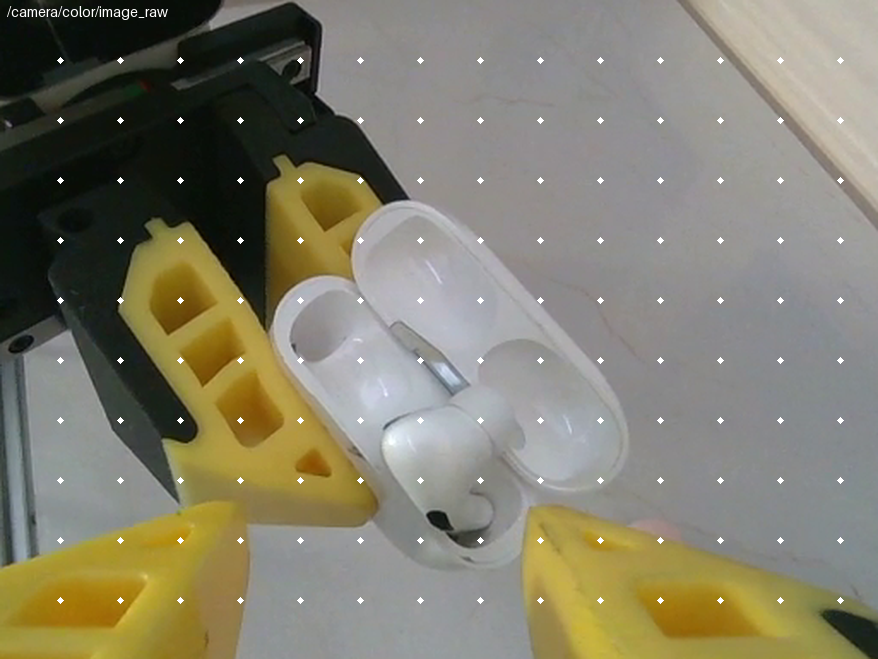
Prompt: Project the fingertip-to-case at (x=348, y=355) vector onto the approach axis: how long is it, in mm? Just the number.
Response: 30

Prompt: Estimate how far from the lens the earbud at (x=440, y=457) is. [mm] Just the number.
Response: 101

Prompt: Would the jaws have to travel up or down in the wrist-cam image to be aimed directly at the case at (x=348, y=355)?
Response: up

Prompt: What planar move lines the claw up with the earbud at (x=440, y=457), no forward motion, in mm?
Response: right 8; up 5

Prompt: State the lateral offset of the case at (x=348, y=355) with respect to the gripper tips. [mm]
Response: left 7

